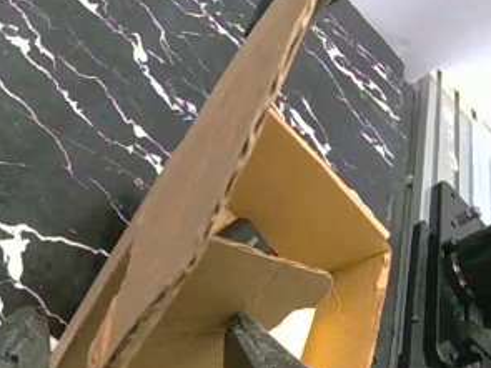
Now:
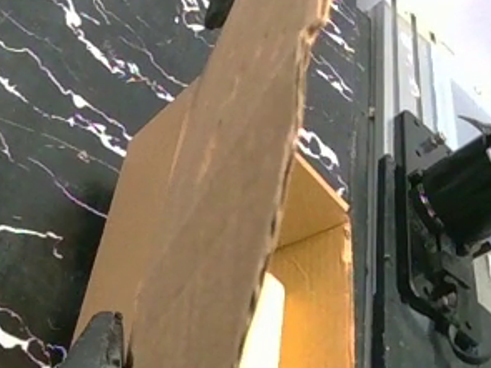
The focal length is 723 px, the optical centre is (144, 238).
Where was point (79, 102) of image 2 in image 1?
[138, 132]
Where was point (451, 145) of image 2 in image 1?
[485, 220]
